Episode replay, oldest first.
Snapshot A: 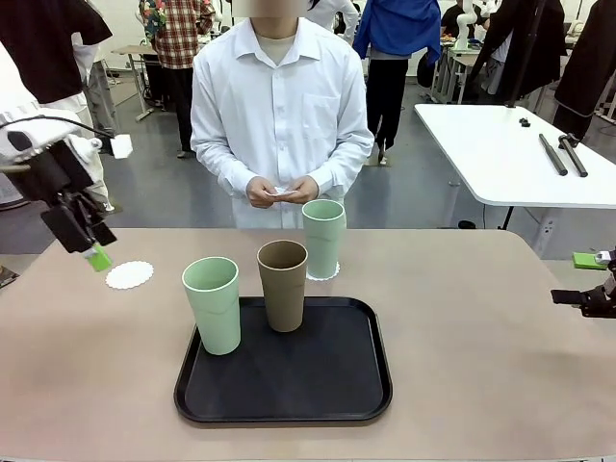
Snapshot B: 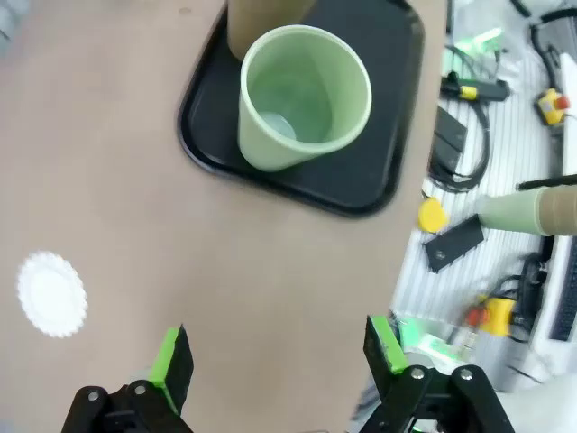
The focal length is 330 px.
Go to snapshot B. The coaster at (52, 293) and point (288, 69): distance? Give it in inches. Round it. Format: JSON {"result_in": 13}
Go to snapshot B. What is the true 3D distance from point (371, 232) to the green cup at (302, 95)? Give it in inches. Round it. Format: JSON {"result_in": 7}
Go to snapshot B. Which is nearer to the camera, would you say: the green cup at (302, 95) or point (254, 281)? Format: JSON {"result": "green cup at (302, 95)"}
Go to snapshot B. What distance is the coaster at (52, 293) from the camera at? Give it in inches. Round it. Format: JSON {"result_in": 11}
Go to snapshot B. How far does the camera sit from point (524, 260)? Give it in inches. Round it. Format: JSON {"result_in": 24}
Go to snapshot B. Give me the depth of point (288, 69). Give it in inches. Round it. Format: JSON {"result_in": 9}
